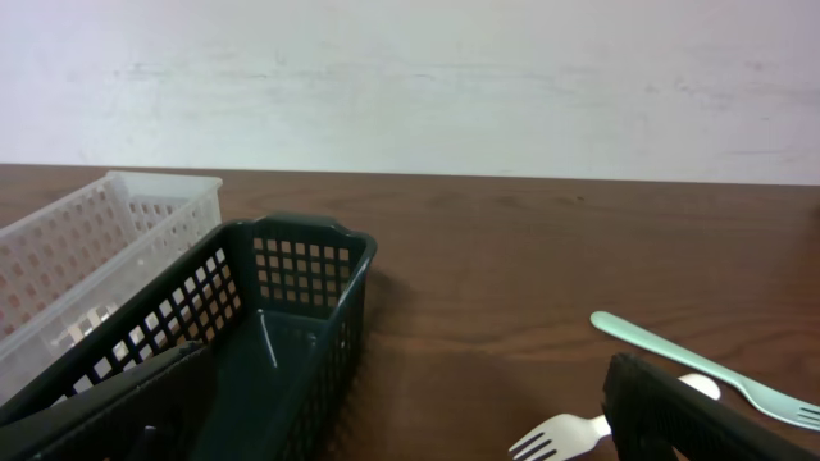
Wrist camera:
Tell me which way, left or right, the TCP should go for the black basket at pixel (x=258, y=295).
left
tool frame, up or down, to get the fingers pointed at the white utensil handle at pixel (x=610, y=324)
down
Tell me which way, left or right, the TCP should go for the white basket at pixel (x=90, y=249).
left
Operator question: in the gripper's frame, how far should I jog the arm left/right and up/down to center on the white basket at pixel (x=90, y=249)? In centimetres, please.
left by 29.2 centimetres, down by 10.3 centimetres
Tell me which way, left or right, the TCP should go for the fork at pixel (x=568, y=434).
right
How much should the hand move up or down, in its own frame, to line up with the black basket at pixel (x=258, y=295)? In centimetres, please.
down by 12.3 centimetres
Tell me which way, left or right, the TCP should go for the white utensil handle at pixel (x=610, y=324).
right
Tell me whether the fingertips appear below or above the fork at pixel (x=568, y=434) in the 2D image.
above
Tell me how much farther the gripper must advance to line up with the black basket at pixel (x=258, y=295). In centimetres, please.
roughly 22.0 centimetres
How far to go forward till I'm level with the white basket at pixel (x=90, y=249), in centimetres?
roughly 26.2 centimetres
